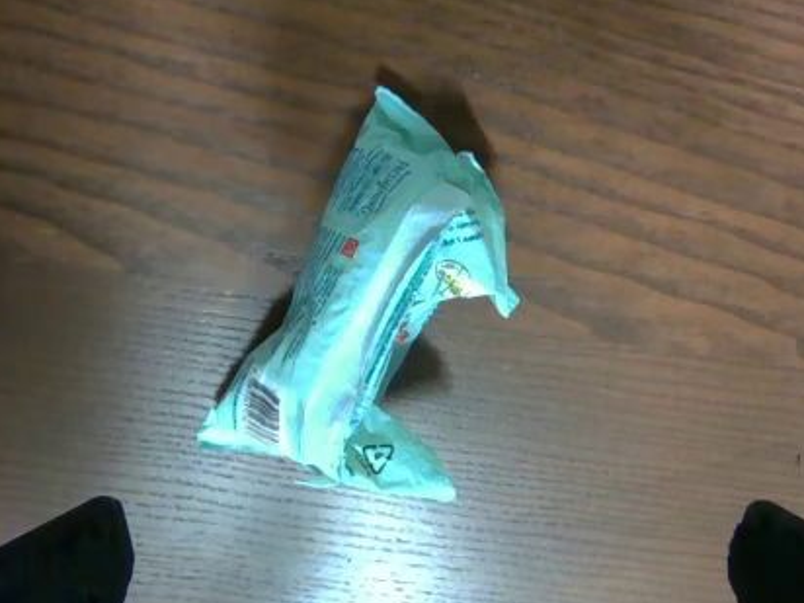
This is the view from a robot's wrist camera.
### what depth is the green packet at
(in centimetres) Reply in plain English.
Estimated at 17 centimeters.

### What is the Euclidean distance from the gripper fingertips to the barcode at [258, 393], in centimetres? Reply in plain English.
The fingertips are 10 centimeters from the barcode at [258, 393].

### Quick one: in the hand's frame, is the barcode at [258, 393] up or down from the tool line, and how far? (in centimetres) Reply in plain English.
For the arm to point straight at the barcode at [258, 393], its up/down shift in the gripper's frame is 3 centimeters down.

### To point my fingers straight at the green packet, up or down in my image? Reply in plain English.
Up, in the image.

